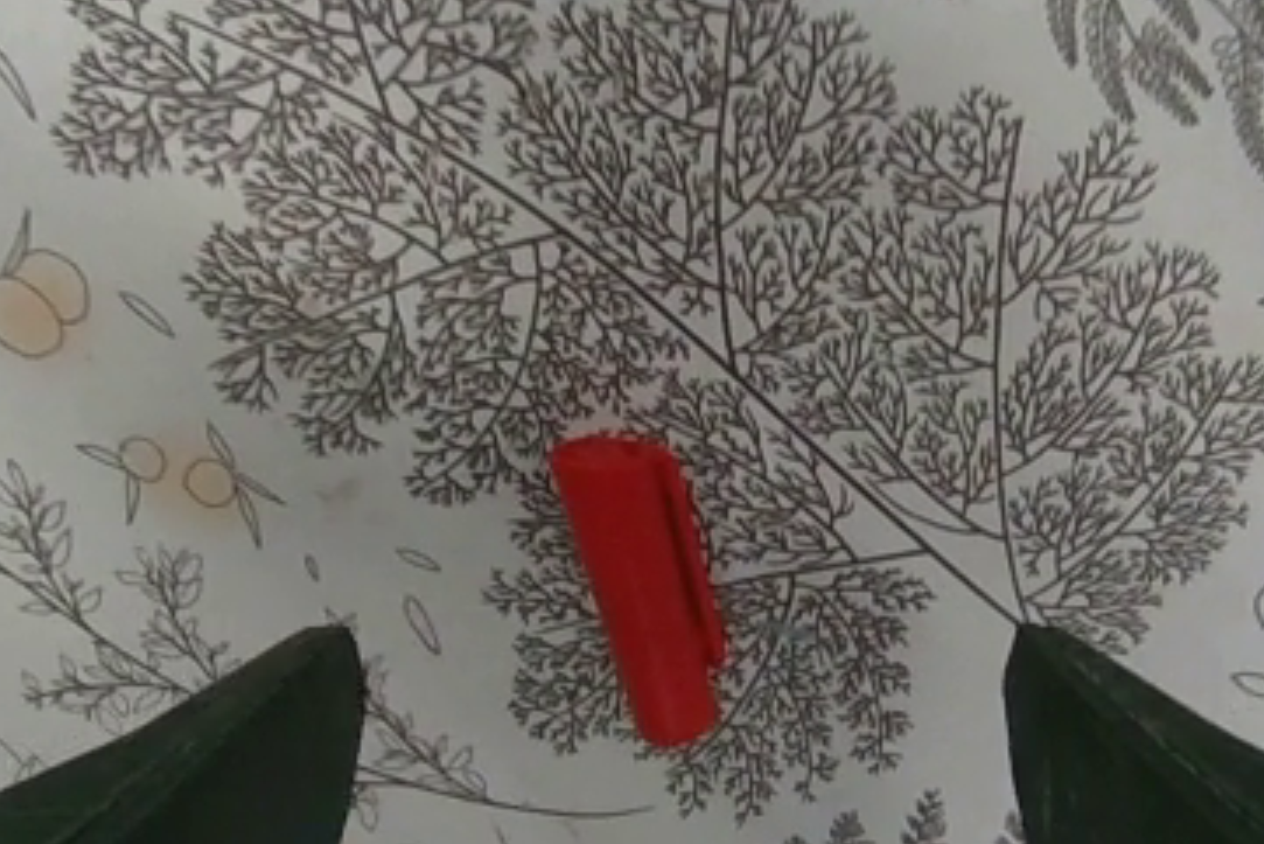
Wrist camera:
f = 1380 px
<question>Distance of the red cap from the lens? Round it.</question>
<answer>17 centimeters</answer>
